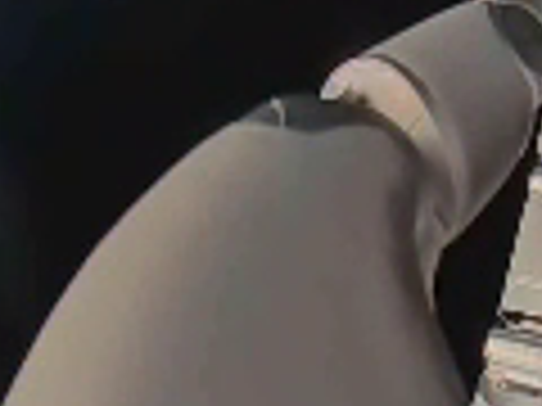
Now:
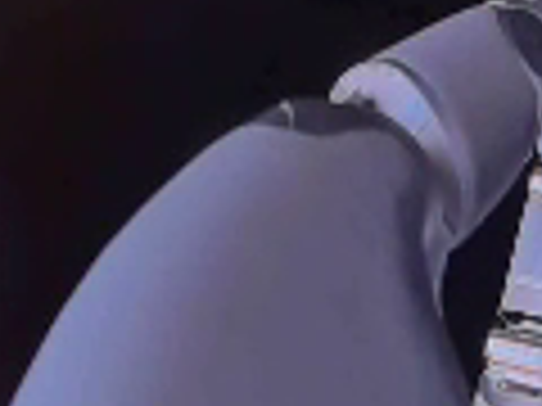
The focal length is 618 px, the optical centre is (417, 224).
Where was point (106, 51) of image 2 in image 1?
[130, 22]
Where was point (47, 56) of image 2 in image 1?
[71, 31]
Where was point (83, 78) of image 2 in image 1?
[109, 50]
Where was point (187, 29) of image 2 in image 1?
out of view
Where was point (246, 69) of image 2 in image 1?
[273, 31]
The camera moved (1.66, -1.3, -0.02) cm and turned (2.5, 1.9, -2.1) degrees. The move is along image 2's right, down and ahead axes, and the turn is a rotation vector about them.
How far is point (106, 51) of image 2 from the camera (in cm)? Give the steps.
In image 1: (130, 22)
Lens distortion: too large to triangulate
Estimated depth ≈ 76.8 cm
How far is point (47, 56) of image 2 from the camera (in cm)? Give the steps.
In image 1: (71, 31)
Lens distortion: too large to triangulate
Estimated depth ≈ 77.8 cm
